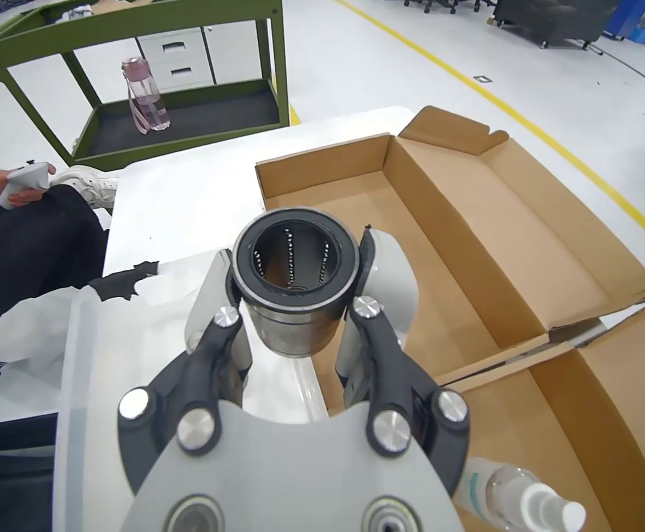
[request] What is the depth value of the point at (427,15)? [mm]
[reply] Approximately 2488 millimetres
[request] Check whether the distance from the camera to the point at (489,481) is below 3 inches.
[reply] No
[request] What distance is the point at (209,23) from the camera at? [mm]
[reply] Approximately 491 millimetres
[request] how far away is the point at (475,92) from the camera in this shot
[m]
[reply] Approximately 1.659 metres
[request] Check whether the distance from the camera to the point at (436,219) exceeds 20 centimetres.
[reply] Yes
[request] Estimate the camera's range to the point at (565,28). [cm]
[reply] Approximately 200.2 centimetres
